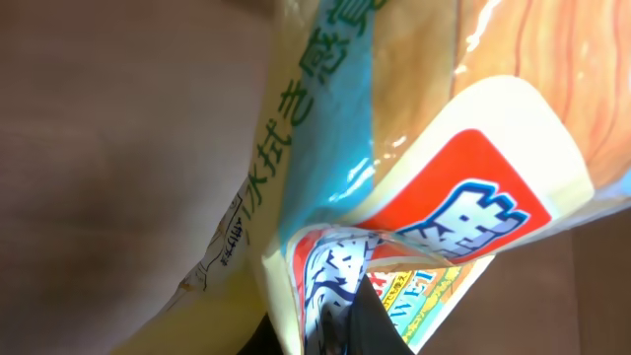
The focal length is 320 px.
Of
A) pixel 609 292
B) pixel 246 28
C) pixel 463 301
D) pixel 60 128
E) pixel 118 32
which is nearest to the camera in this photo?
pixel 60 128

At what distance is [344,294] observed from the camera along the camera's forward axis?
72 mm

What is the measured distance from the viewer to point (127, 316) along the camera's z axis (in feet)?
1.31

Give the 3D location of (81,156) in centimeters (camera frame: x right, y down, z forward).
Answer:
(-29.6, -2.8, 39.8)

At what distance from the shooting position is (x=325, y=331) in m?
0.06

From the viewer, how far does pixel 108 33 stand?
431mm

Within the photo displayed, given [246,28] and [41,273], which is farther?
[246,28]

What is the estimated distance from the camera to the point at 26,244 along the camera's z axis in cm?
36.2

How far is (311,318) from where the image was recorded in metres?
0.07

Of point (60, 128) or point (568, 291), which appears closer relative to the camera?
point (60, 128)

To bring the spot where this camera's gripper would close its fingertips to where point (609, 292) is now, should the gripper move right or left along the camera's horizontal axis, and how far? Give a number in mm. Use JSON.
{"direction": "right", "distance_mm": 755}

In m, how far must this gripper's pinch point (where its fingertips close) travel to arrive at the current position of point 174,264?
0.40

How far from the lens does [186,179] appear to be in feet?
1.48

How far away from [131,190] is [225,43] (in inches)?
10.44

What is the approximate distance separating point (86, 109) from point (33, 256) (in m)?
0.18

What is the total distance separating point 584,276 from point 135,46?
116.2 centimetres

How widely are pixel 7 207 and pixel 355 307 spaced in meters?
0.46

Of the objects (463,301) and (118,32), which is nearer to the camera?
(118,32)

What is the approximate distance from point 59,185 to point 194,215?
0.527 ft

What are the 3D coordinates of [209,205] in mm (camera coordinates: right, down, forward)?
(-156, 39, 462)

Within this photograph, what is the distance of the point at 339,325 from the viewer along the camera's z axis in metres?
0.06

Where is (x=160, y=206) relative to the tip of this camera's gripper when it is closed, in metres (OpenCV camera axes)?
(-0.212, 0.004, 0.336)

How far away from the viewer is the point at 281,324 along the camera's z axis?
2.50 inches

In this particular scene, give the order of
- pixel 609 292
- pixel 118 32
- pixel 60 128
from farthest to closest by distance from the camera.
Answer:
pixel 609 292 > pixel 118 32 > pixel 60 128

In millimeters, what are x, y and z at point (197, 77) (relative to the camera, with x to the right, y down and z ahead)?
(-179, -152, 479)

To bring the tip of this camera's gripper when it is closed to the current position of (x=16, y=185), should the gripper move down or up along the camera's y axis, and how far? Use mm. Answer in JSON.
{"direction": "up", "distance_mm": 25}

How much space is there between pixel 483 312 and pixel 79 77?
845mm
